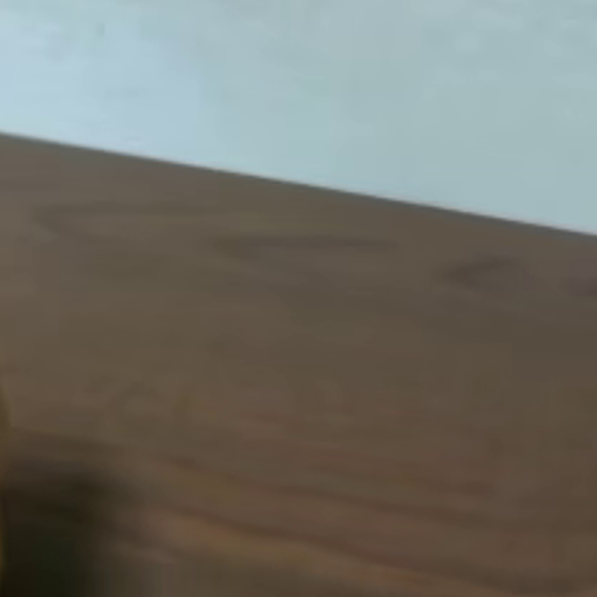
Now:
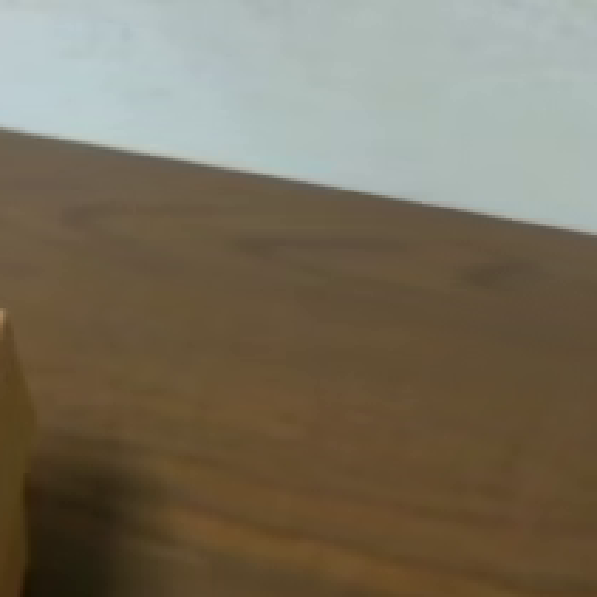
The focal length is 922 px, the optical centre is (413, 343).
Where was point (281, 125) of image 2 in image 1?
[258, 124]
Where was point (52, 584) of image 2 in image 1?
[28, 587]
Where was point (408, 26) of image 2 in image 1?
[385, 24]
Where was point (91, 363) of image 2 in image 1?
[68, 364]
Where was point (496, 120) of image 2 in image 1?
[474, 117]
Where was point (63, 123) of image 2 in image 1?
[38, 122]
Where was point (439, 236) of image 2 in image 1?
[418, 234]
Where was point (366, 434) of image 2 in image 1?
[345, 433]
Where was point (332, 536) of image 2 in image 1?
[312, 535]
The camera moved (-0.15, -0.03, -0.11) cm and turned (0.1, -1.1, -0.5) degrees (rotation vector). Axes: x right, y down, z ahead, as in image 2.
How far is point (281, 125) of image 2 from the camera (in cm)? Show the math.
Same point in image 1: (258, 124)
Lens distortion: small
With the camera's turn undone = (258, 124) rotated by (-0.1, 1.1, 0.5) degrees = (278, 125)
Disparity in x = 278 − 281 = -3 px, too small to triangulate
Depth by eye ≈ 59.9 cm
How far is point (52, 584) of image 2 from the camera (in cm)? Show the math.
Same point in image 1: (28, 587)
Lens distortion: small
With the camera's turn undone = (28, 587) rotated by (-0.1, 1.1, 0.5) degrees = (46, 584)
Disparity in x = 46 − 52 = -6 px, too small to triangulate
Depth by eye ≈ 30.8 cm
